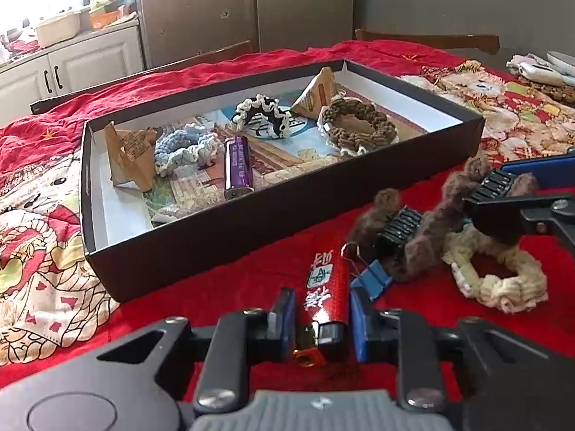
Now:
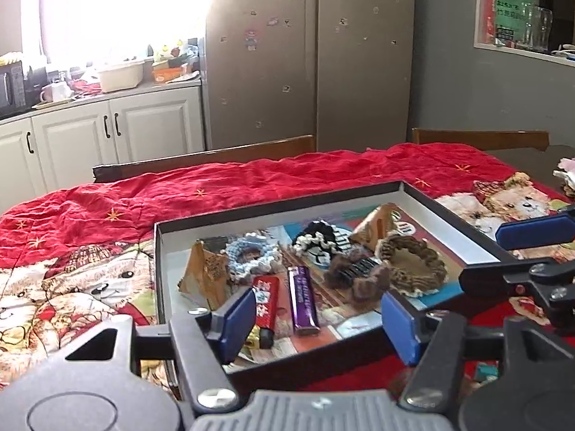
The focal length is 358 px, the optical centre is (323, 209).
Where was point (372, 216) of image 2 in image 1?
[313, 83]
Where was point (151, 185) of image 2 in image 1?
[87, 104]
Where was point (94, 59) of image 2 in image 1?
[29, 17]
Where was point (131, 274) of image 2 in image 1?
[64, 180]
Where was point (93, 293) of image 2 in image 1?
[25, 207]
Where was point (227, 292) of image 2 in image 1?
[158, 172]
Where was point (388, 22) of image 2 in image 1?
out of view
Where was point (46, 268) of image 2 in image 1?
out of view
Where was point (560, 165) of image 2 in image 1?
[513, 60]
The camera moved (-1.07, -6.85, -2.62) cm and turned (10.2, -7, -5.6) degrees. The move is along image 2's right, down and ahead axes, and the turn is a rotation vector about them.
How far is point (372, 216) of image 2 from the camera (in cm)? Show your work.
Same point in image 1: (313, 83)
Lens distortion: too large to triangulate
Depth by eye ≈ 37.6 cm
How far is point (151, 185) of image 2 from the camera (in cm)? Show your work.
Same point in image 1: (87, 104)
Lens distortion: too large to triangulate
Depth by eye ≈ 53.1 cm
